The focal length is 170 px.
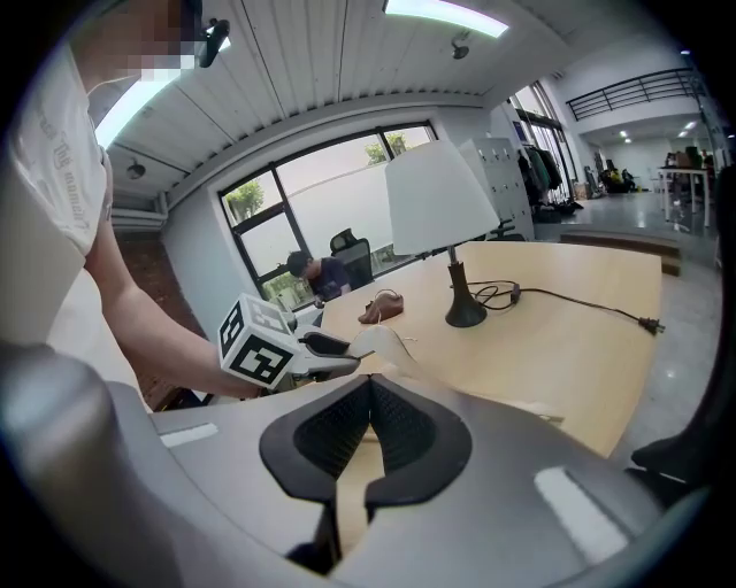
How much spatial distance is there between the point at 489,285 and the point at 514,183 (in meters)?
2.824

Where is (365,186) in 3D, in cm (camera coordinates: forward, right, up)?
(236.4, -9.8, 150.8)

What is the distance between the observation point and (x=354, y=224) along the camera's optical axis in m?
2.454

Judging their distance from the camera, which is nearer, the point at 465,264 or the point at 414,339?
the point at 414,339

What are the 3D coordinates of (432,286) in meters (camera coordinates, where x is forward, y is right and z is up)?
(0.625, 0.229, 0.004)

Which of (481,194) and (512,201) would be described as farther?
(512,201)

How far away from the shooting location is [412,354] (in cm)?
34.6

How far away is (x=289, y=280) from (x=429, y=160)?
258.7cm

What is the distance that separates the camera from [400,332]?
437 mm

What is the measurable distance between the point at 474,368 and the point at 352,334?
0.352 metres

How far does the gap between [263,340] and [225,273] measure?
8.792 ft

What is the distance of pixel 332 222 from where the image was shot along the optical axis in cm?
238.5

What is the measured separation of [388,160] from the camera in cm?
230.4

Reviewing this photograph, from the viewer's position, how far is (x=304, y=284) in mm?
2499

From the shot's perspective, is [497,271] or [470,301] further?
[497,271]

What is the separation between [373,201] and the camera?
243.4cm

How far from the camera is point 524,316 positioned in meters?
0.294
